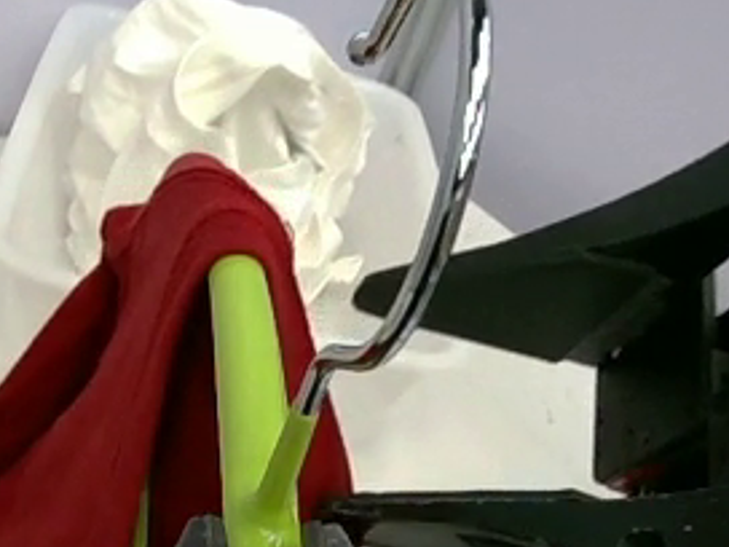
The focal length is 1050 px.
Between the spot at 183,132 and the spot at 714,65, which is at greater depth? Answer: The spot at 714,65 is the more distant one.
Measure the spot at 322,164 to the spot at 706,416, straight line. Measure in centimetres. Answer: Estimated: 43.4 centimeters.
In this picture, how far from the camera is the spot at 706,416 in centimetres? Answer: Depth: 25.7 centimeters.
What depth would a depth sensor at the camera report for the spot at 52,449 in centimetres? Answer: The camera is 23.6 centimeters from the spot at 52,449.
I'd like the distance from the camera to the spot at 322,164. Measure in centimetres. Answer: Roughly 66.5 centimeters.
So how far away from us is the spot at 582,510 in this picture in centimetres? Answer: Looks like 22.8 centimeters.
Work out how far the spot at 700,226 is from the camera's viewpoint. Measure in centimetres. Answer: It's 26.0 centimeters away.
